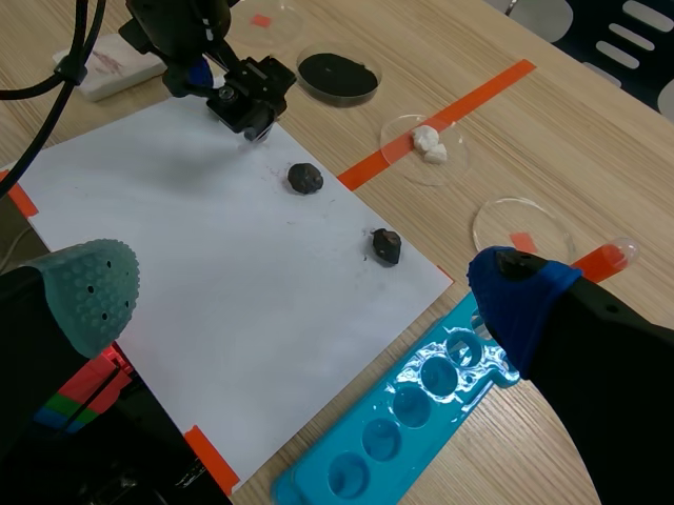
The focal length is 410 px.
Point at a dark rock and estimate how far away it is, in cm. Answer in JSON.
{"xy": [305, 178], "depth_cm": 33.9}
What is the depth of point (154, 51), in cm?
28.6
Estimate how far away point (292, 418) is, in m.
0.261
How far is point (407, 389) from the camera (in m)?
0.266
